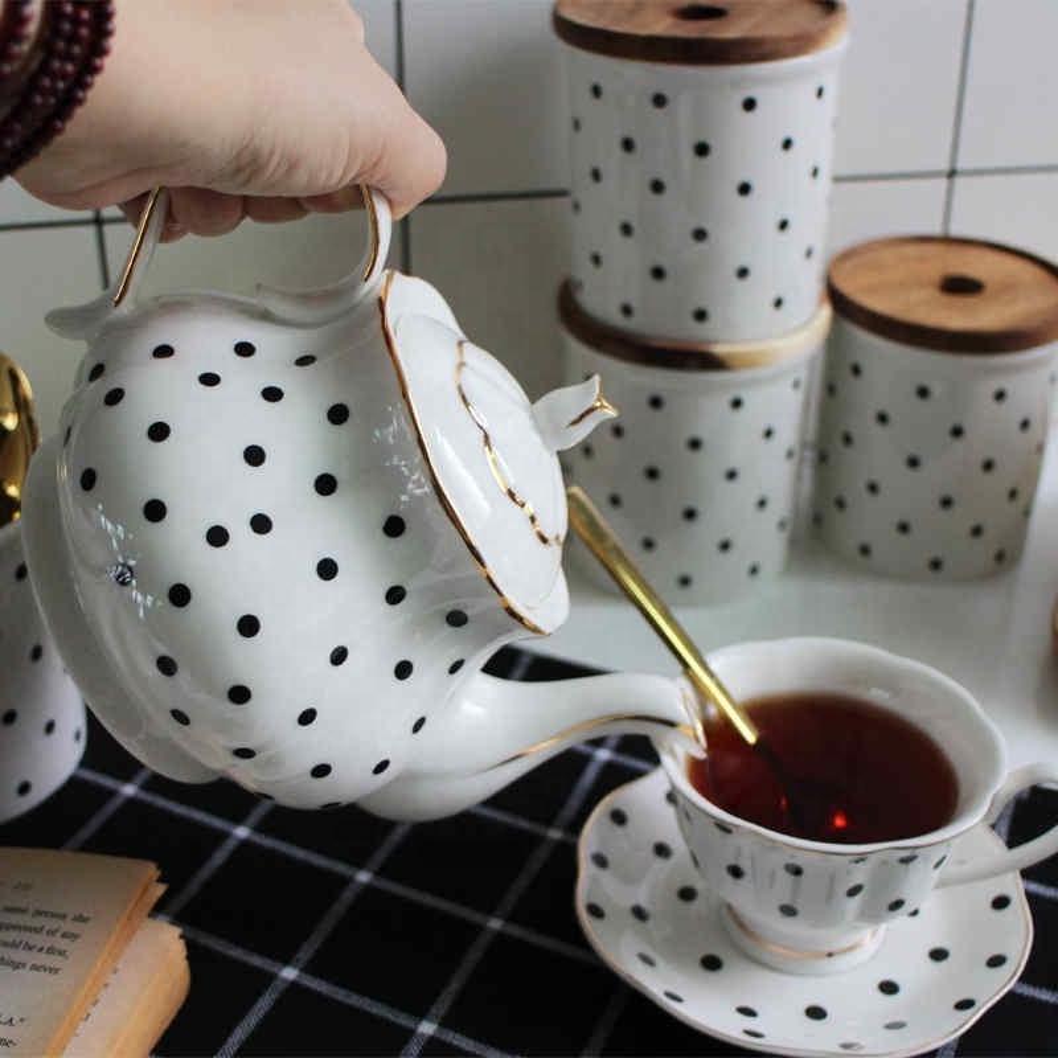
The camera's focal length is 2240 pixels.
Query: Give me the longest visible dimension of the wooden lid at 685,348. Give it in mm. Leave out the unit.
Result: 90
Query: Would a 40 millimetres slot accommodate the ceramic storage jar at 694,452 widthwise?
Result: No
Query: What's your best estimate of how long the teapot spout at 528,734 is (mm)? Leave out the unit.
Result: 100
Query: How much does the teapot lid at 491,448 measure along its longest side (mm)? Leave out the unit.
Result: 98
Query: What's the spatial distance between the ceramic storage jar at 694,452 and the wooden lid at 685,348 (mm)? Leave out the unit.
Result: 45
